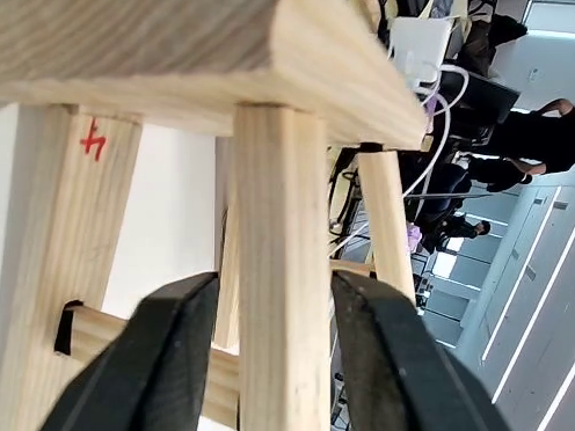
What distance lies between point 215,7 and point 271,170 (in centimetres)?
3.1

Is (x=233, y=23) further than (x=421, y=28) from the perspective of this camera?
No

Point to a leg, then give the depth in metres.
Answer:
(282, 249), 0.078 metres

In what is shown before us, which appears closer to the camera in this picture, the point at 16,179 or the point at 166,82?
the point at 166,82

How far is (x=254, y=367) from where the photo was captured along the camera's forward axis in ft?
0.26

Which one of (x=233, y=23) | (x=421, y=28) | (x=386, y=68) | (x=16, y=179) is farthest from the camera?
(x=421, y=28)

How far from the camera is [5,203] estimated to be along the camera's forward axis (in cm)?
15.3

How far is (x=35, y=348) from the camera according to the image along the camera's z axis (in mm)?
153

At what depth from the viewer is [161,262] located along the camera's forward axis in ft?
0.83

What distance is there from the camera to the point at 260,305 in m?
0.08

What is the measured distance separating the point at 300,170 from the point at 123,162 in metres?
0.12

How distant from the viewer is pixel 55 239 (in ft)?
0.49

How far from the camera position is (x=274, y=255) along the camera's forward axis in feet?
0.26

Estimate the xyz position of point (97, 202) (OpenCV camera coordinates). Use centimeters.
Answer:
(-8.9, -0.6, 16.4)

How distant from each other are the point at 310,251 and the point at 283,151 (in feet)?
0.08

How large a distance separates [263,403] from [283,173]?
5.4cm

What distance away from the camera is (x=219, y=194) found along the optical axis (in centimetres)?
29.6

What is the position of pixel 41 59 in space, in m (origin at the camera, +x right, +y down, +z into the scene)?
(-0.062, -0.039, 0.092)
